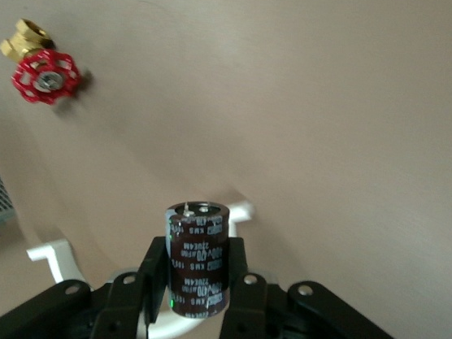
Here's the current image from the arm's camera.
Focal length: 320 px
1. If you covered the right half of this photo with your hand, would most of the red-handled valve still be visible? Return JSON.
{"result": "yes"}
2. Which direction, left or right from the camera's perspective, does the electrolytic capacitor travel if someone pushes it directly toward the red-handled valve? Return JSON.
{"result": "left"}
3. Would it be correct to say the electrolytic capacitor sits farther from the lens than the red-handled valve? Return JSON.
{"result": "no"}
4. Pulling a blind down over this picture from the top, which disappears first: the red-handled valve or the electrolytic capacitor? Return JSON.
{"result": "the red-handled valve"}
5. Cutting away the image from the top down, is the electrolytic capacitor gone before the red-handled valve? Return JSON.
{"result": "no"}
